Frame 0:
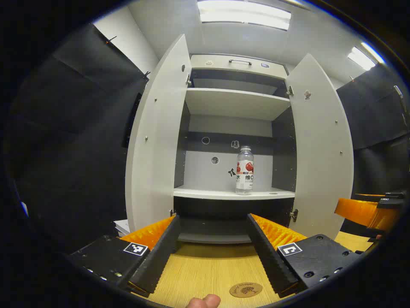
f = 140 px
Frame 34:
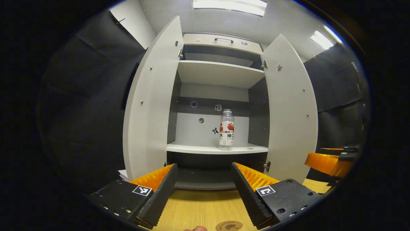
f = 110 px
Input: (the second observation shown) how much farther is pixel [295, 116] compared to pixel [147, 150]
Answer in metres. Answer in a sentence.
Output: Subtracting the depth of pixel [147, 150] from that of pixel [295, 116] gives 0.059m.
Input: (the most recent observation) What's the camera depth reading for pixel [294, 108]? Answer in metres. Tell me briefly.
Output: The scene depth at pixel [294, 108] is 0.292m.
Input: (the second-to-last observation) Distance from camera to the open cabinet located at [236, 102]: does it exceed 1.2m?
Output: No.
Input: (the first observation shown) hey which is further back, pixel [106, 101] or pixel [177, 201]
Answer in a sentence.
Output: Of the pair pixel [106, 101] and pixel [177, 201], the one farther out is pixel [106, 101].
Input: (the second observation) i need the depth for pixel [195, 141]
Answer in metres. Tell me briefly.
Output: The distance between the lens and pixel [195, 141] is 0.677m.
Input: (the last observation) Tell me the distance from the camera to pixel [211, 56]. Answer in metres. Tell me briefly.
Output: The depth of pixel [211, 56] is 0.603m.
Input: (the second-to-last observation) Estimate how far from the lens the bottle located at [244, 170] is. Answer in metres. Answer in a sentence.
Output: The bottle located at [244, 170] has a depth from the camera of 0.455m.
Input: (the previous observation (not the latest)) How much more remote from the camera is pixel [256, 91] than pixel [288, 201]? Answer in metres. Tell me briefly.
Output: The difference in camera distance, pixel [256, 91] minus pixel [288, 201], is 0.207m.
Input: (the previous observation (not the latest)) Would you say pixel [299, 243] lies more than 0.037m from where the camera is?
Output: Yes.
